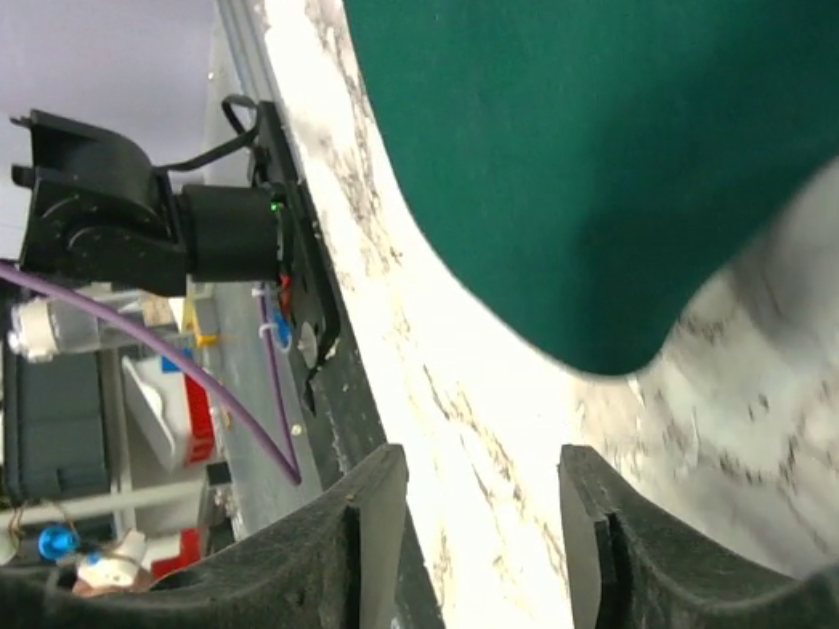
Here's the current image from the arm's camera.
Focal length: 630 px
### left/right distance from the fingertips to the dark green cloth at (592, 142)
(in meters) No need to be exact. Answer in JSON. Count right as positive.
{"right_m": 0.02}

